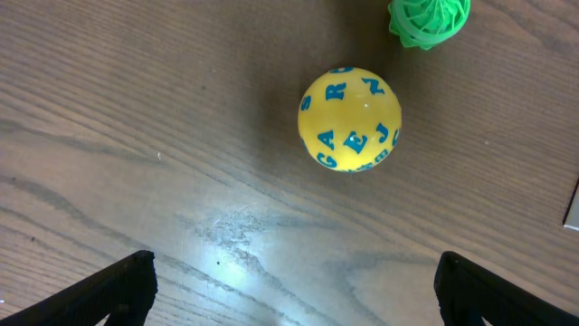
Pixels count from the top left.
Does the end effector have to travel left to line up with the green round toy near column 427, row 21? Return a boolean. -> False
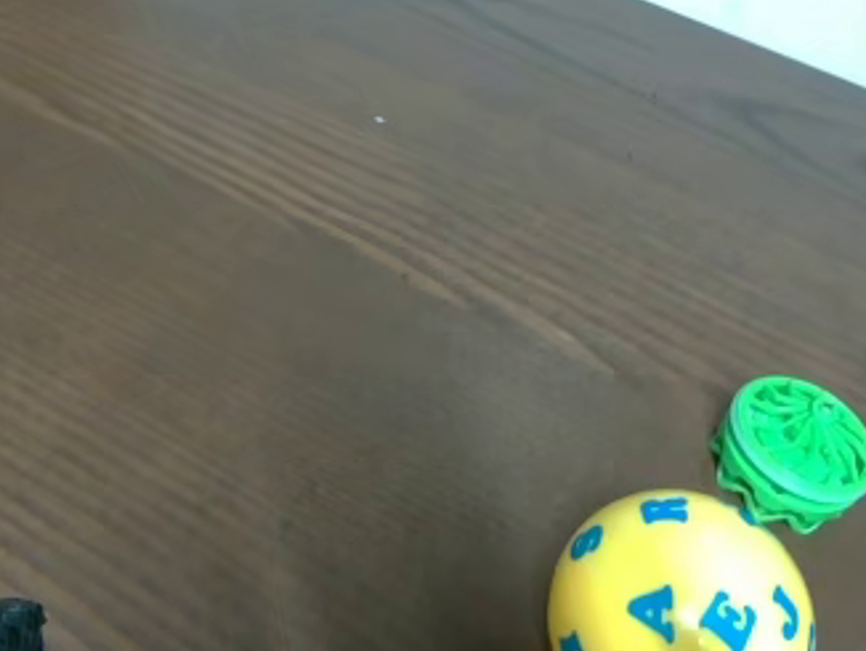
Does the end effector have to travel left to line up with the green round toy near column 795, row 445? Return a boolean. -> False
